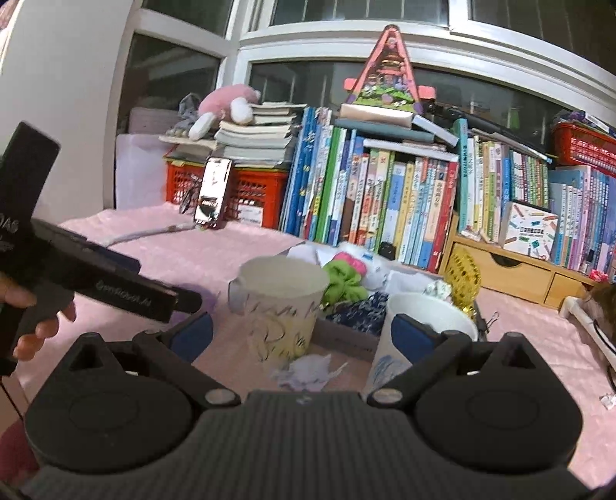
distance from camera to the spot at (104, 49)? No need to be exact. 16 inches
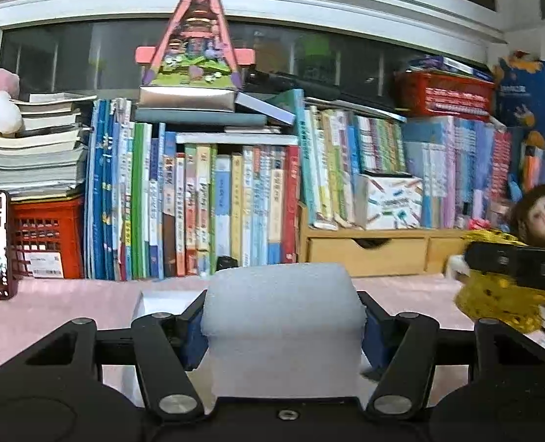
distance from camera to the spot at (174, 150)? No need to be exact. 22 inches
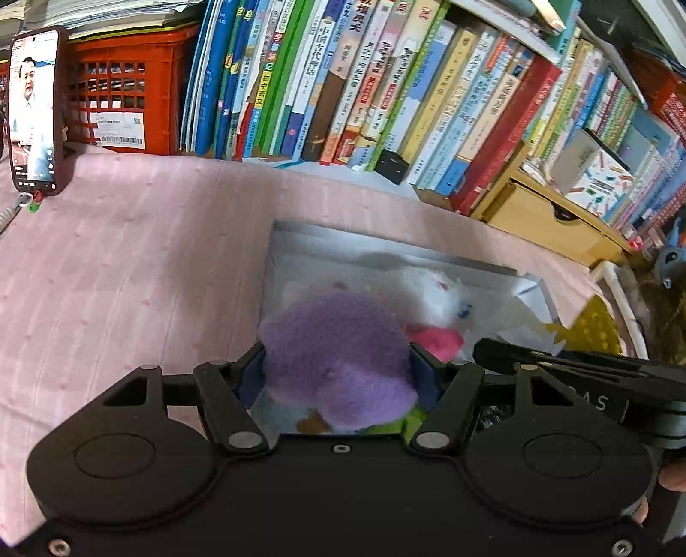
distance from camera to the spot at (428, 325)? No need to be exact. 7 inches
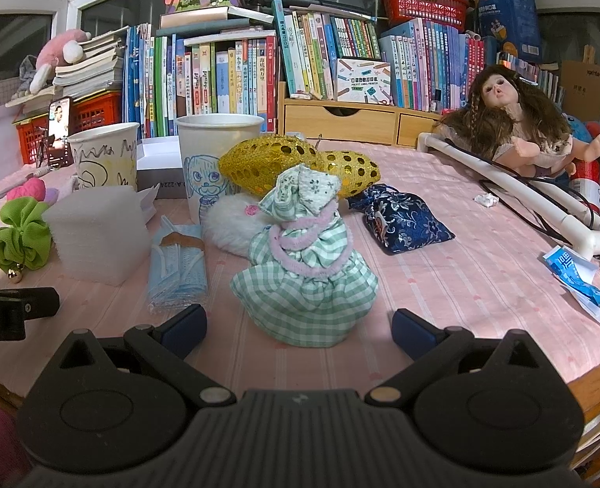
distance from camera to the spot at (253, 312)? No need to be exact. 5 inches
